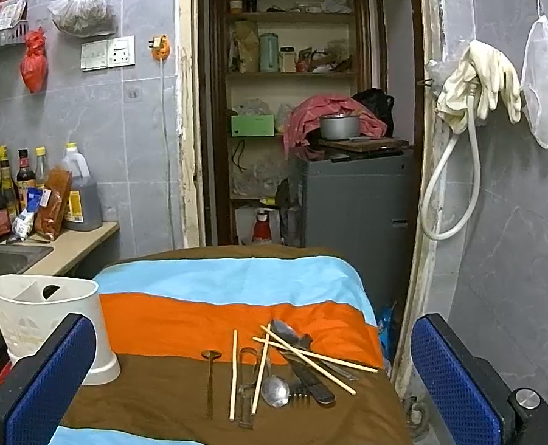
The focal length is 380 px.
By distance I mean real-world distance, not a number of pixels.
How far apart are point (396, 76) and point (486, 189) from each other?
1058 millimetres

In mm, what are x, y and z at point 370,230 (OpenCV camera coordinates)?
(387, 34, 1465)

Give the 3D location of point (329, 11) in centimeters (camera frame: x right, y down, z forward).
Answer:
(35.2, -126.5, 198.4)

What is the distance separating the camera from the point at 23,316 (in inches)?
14.95

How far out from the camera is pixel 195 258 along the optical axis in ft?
2.530

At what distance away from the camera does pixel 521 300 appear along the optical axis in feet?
2.391

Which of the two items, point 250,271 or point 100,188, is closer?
point 250,271

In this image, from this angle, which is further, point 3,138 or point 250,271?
point 3,138

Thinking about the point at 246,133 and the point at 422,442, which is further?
the point at 246,133

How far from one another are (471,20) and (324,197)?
0.828 metres

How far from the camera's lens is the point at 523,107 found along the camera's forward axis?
0.651m

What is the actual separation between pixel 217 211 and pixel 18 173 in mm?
1426

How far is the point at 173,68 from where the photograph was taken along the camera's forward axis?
36.85 inches

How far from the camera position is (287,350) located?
0.509 metres

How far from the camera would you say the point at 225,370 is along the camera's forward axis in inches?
18.19

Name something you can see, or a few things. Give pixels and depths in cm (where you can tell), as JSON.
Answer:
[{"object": "metal spoon", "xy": [275, 391], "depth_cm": 41.5}, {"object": "thin long-handled spoon", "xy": [210, 377], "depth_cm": 44.6}, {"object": "white slotted utensil holder", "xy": [49, 324]}]

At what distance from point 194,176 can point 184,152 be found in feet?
0.251

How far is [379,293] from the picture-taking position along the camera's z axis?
155.3 centimetres
